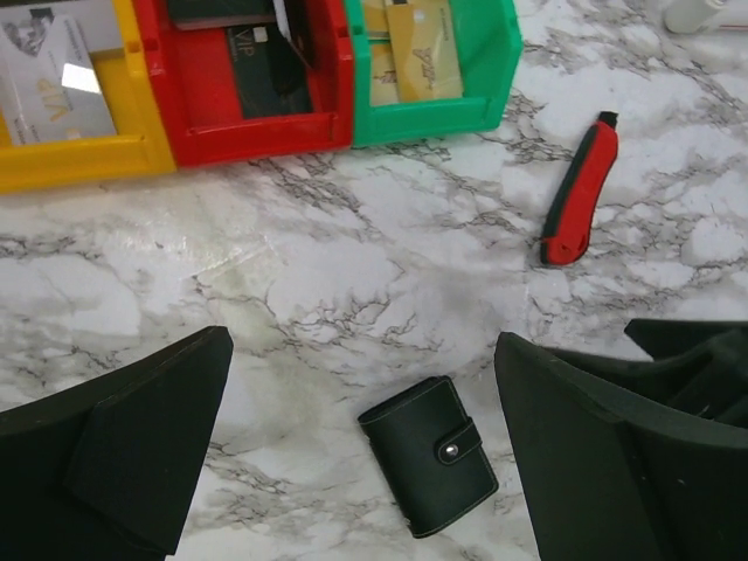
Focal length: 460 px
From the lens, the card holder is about 14 inches away.
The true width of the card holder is 3 inches.
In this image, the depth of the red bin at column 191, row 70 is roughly 13 inches.
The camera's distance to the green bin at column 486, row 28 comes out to 13 inches.
